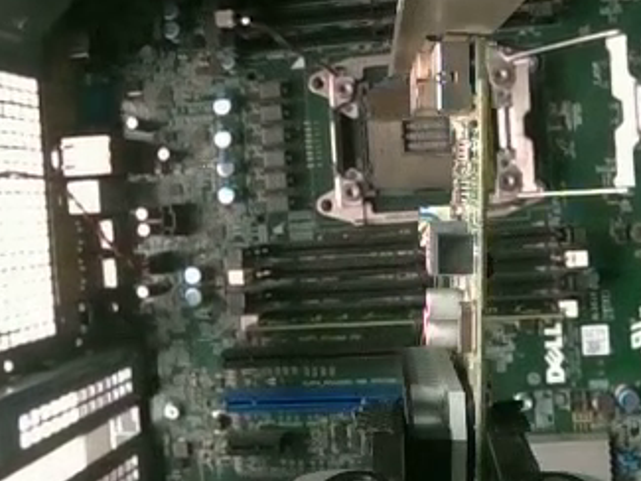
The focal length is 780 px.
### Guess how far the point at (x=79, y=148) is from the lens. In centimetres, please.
About 35 centimetres from the camera.

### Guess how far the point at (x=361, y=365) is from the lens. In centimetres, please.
About 36 centimetres from the camera.

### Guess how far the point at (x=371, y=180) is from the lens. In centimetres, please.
About 35 centimetres from the camera.

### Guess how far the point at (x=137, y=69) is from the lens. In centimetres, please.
About 38 centimetres from the camera.

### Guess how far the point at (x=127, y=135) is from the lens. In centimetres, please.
About 37 centimetres from the camera.

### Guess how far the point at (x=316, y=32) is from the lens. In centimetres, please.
About 35 centimetres from the camera.

